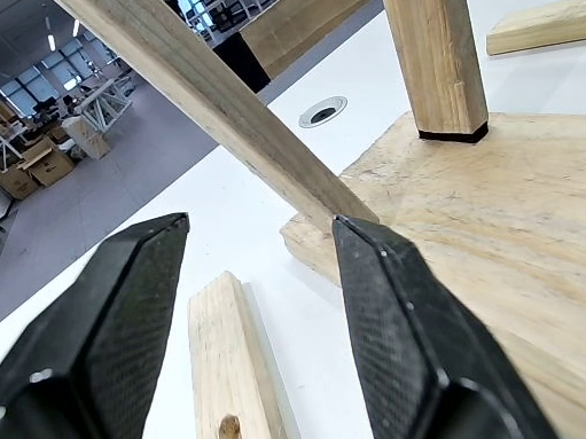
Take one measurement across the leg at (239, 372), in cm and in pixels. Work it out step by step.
True size ≈ 3.8 cm
Edges: (192, 385), (266, 365)
Size in pixels = √((266 − 192)² + (385 − 365)²) = 77 px
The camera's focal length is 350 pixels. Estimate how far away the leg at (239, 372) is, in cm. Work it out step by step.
Distance = focal length × true size ÷ size in pixels = 350 × 3.8 ÷ 77 = 17.3 cm
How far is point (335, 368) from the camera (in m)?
0.17
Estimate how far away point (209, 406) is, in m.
0.16
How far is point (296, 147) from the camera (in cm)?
15.1
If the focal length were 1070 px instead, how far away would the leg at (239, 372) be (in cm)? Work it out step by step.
Distance = focal length × true size ÷ size in pixels = 1070 × 3.8 ÷ 77 = 52.8 cm
